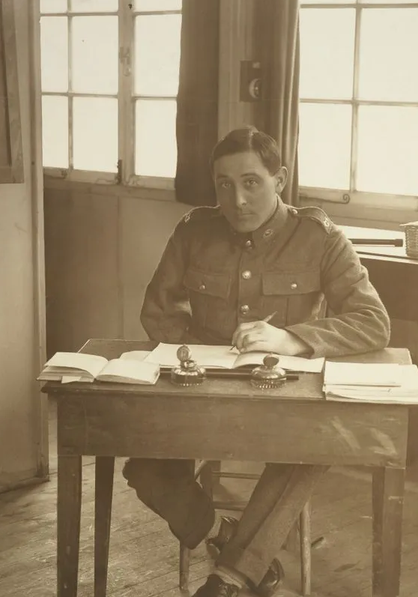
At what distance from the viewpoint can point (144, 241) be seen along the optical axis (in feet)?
17.0

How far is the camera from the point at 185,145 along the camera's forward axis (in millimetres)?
4664

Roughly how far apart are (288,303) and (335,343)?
1.20 feet

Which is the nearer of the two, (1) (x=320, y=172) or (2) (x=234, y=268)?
(2) (x=234, y=268)

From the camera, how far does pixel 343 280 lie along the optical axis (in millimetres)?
2986

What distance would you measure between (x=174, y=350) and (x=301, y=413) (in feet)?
1.62

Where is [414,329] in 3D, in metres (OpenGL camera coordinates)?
(0.85, -0.13, -4.34)

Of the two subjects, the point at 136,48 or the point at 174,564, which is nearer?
the point at 174,564

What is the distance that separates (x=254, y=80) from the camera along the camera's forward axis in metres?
4.34

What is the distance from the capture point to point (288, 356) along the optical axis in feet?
8.91

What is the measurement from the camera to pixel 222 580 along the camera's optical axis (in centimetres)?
272

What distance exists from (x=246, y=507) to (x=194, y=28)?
2551 millimetres

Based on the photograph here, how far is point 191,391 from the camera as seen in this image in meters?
2.42

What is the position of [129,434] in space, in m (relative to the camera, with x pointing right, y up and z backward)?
(-0.19, -0.32, -2.46)

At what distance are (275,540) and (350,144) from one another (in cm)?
231

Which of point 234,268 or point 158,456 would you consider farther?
point 234,268

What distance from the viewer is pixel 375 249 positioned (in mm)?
4013

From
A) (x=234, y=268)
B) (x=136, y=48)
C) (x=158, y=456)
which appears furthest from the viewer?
(x=136, y=48)

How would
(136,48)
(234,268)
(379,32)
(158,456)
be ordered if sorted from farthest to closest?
(136,48) > (379,32) > (234,268) > (158,456)

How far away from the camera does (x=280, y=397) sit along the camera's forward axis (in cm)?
238

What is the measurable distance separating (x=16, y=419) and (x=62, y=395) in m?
1.69

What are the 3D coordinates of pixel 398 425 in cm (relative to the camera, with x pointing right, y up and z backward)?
(43, -29, -238)

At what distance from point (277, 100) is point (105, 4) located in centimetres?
143
